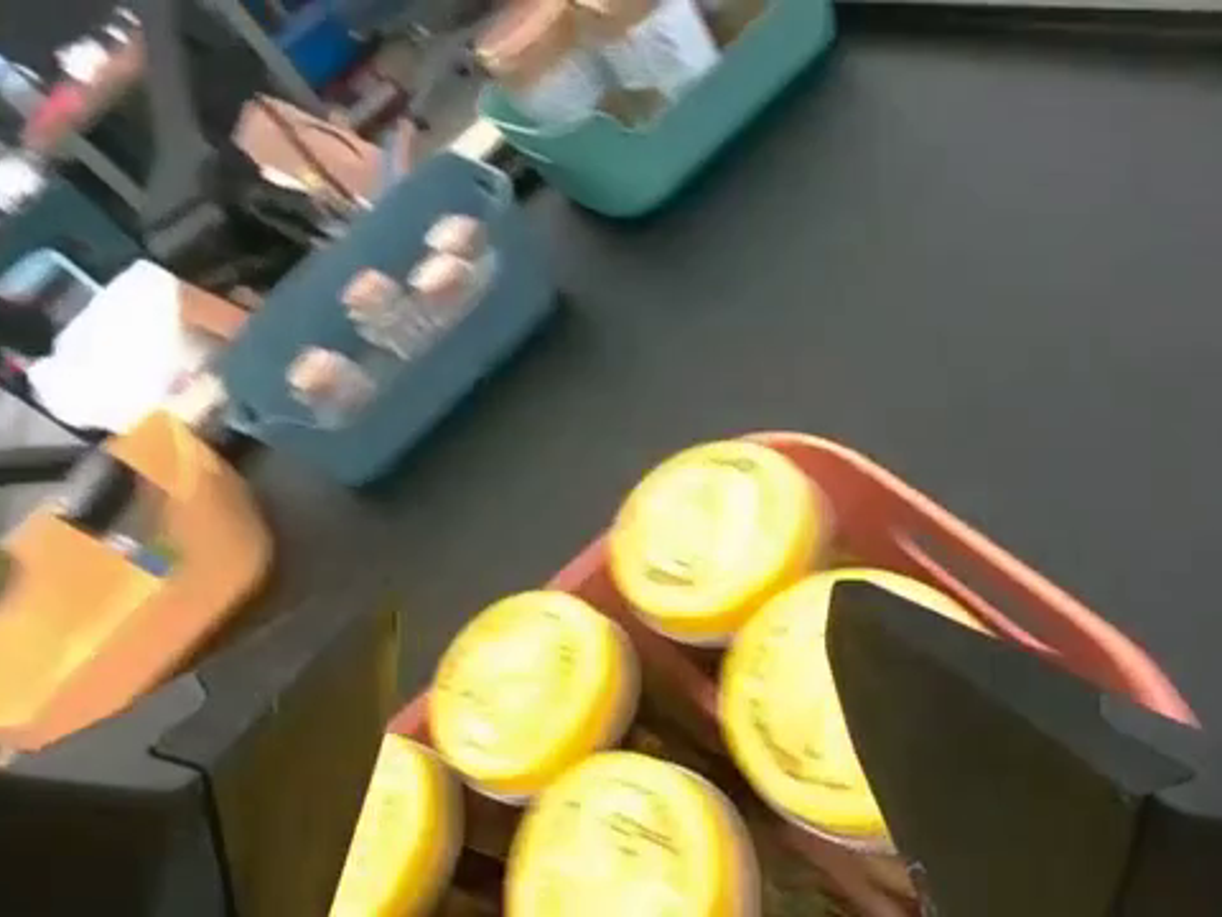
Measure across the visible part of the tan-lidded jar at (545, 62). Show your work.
Real size ~ 4.8 cm
Edge pixels: (503, 83), (578, 46)
Apparent size = sqrt((578 - 503)**2 + (83 - 46)**2) = 84 px
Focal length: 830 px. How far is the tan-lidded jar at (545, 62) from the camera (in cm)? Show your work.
Distance = focal length * real size / apparent size = 830 * 4.8 / 84 = 47.4 cm
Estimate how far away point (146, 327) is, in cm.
209.3
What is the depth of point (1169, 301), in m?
0.279
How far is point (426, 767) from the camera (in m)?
0.199
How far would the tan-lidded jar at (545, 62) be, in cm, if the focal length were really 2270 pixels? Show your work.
Distance = focal length * real size / apparent size = 2270 * 4.8 / 84 = 129.7 cm
